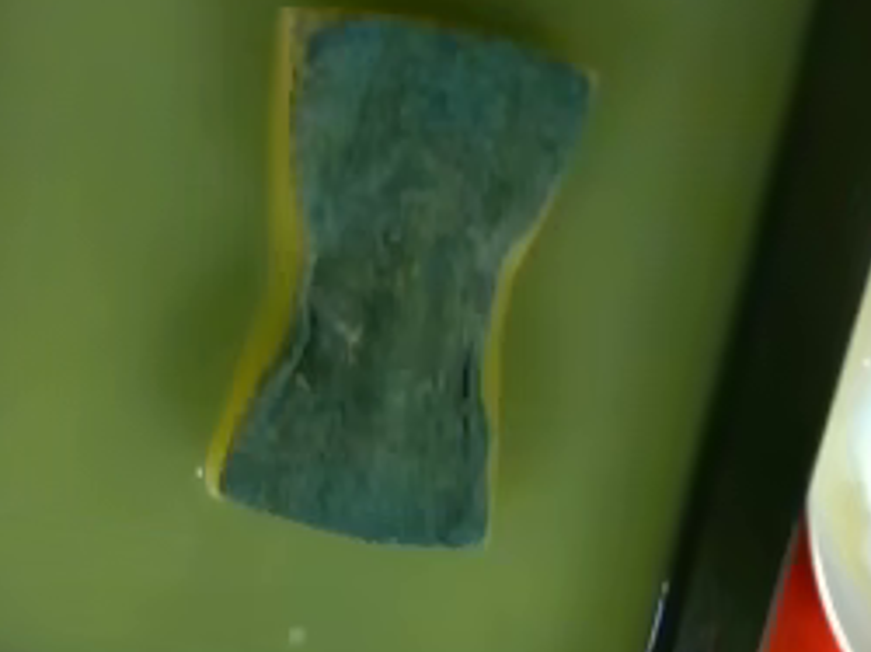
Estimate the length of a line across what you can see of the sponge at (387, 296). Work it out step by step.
Physical span ≈ 9.0 cm
Opposite edges: (340, 531), (441, 29)
Span in the image = √((441 − 340)² + (531 − 29)²) = 512 px
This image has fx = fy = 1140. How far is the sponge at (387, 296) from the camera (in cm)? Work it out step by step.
Depth = focal length × physical span / span in the image = 1140 × 9.0 / 512 = 20.0 cm
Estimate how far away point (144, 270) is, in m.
0.217
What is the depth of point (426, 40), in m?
0.189
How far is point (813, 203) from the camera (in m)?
0.210
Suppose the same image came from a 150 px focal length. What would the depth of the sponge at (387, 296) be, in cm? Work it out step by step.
Depth = focal length × physical span / span in the image = 150 × 9.0 / 512 = 2.6 cm
